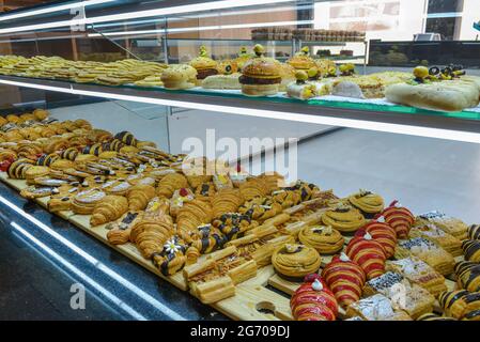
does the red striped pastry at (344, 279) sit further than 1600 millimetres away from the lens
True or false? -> false
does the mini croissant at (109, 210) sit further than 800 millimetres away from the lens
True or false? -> true
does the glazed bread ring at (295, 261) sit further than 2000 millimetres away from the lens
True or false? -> false
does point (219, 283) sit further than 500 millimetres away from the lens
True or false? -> true
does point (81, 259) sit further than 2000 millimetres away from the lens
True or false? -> false
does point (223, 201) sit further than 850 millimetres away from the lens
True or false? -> true
